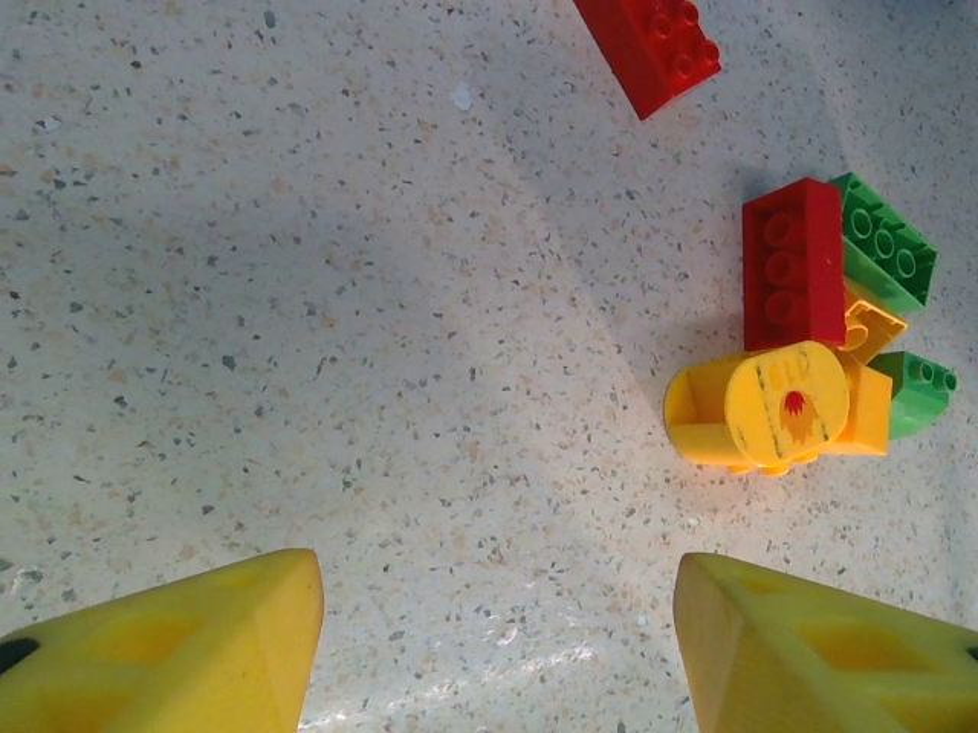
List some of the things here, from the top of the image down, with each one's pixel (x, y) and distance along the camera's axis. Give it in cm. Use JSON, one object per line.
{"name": "red toy brick", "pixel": [656, 51], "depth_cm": 21.6}
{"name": "red toy brick", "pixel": [792, 235], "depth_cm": 22.8}
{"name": "green toy brick", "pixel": [884, 254], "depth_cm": 25.8}
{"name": "yellow toy block", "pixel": [870, 327], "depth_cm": 24.4}
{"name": "green toy brick", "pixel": [922, 390], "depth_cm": 24.4}
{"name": "yellow toy block", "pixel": [770, 411], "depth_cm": 20.3}
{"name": "yellow toy block", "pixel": [865, 431], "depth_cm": 22.4}

